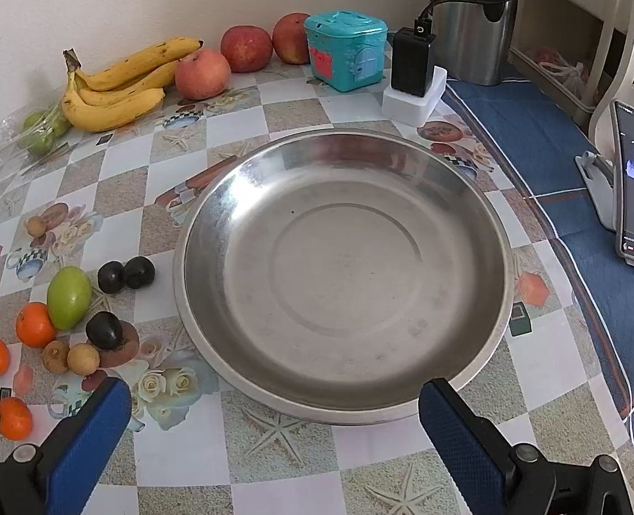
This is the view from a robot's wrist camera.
Can you tell how far the teal box at pixel column 345, row 49 is from the camera in m?
Answer:
About 0.328 m.
Distance, the empty steel basin at pixel column 343, row 273 to the teal box at pixel column 345, row 49 in m?
Answer:
About 0.256 m.
Which one is farther, camera-wise: the spot at pixel column 75, row 114 or the empty steel basin at pixel column 343, row 273?
Answer:
The spot at pixel column 75, row 114.
How far away does the spot at pixel column 248, row 437 sit from the point where this was shot in m?
Answer:
About 0.184 m.
Report the depth value at the spot at pixel column 273, row 69. Answer in m.
Answer:
About 0.429 m.
Distance between the spot at pixel column 75, row 114 and the spot at pixel column 205, row 484 please
Answer in m.
Answer:
About 0.477 m.
